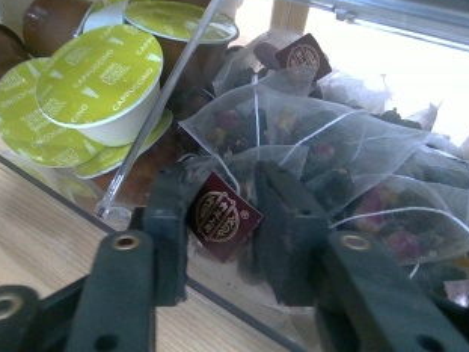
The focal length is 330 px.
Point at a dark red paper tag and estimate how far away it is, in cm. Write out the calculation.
Location: (220, 215)
Edges: (195, 197), (244, 241)
Span in pixels = sqrt((244 - 195)**2 + (241 - 197)**2) = 66 px
Actual span ~ 1.7 cm
Depth = focal length * actual span / span in pixels = 330 * 1.7 / 66 = 8.5 cm
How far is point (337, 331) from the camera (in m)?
0.063
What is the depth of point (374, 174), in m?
0.109
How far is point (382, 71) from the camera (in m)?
0.139
